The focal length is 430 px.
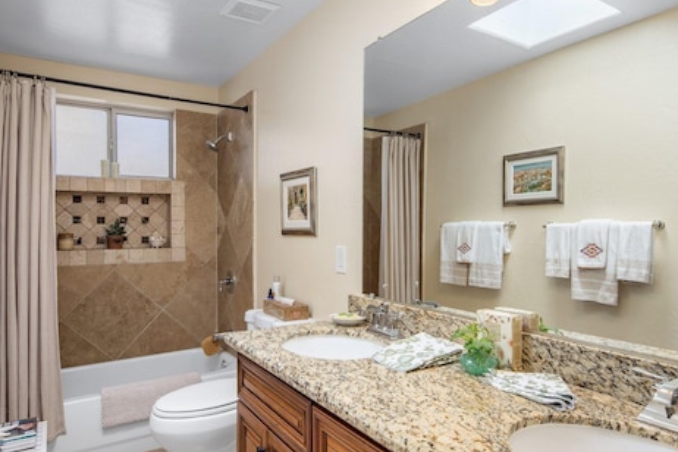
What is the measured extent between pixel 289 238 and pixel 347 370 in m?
1.37

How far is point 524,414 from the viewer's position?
910mm

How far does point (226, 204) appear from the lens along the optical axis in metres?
3.45

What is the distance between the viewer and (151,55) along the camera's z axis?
9.65 ft

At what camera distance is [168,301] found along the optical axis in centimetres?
346

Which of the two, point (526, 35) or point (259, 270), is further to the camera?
point (259, 270)

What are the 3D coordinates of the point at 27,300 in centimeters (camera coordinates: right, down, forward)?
(-179, 43, 249)

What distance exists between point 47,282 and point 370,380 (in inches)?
89.9

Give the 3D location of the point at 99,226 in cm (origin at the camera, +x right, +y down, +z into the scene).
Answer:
(-182, 1, 331)

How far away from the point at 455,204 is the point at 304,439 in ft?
3.02

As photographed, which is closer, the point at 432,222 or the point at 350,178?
the point at 432,222

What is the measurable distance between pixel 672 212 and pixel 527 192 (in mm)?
379

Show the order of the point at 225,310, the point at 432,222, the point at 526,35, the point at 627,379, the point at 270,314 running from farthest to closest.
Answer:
1. the point at 225,310
2. the point at 270,314
3. the point at 432,222
4. the point at 526,35
5. the point at 627,379

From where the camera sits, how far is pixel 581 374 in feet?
3.60

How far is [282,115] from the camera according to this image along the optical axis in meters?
2.62

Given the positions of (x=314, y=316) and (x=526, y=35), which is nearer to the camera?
(x=526, y=35)

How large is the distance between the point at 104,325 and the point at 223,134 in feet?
5.61

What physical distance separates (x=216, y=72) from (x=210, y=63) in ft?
0.59

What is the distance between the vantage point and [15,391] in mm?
2404

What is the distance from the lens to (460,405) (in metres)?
0.97

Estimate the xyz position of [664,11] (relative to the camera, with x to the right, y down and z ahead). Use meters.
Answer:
(0.74, -0.49, 1.02)

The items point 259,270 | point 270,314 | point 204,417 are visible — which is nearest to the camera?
point 204,417

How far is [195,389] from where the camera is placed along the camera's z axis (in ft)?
7.51
